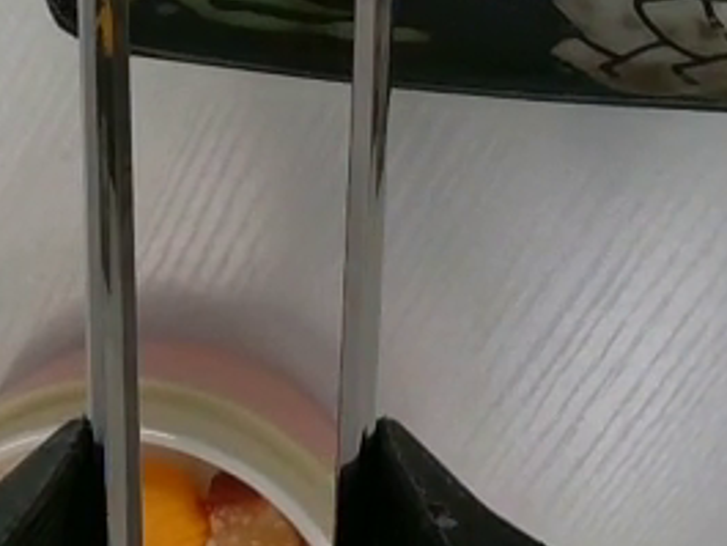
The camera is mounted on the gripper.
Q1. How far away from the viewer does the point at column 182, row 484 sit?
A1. 9.8 in.

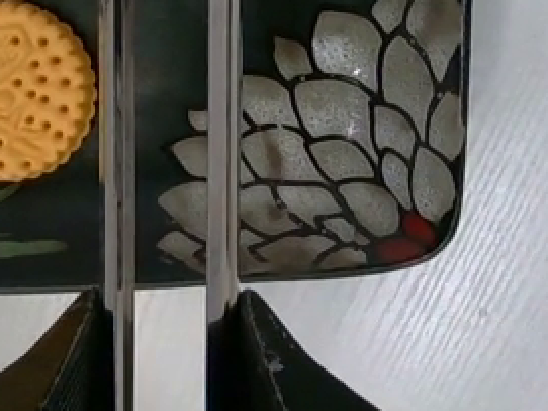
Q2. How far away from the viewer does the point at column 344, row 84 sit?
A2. 8.3 in.

